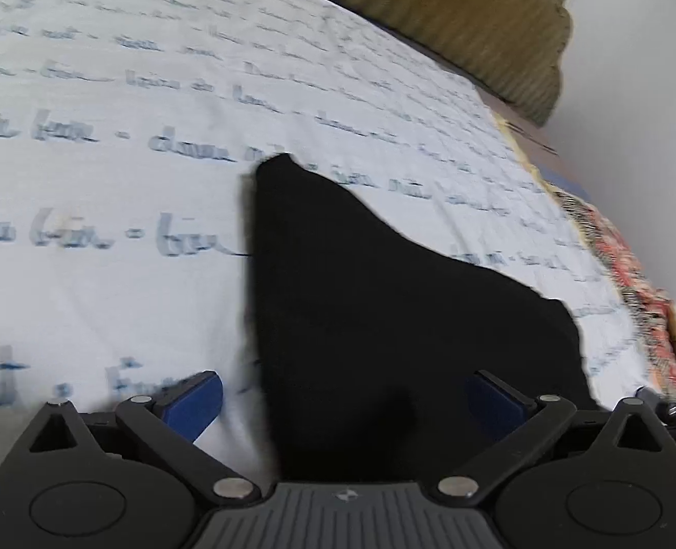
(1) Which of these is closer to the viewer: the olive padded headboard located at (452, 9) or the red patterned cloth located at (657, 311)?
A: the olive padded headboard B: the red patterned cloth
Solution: B
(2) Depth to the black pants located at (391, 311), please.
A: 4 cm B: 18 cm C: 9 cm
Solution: B
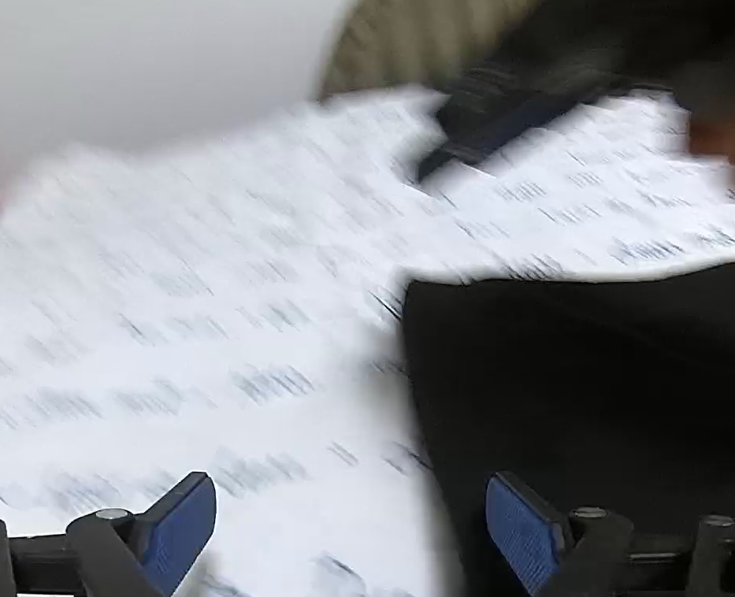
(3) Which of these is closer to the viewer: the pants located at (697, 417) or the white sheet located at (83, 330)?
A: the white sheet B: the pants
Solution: B
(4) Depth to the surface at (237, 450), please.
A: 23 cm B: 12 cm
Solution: A
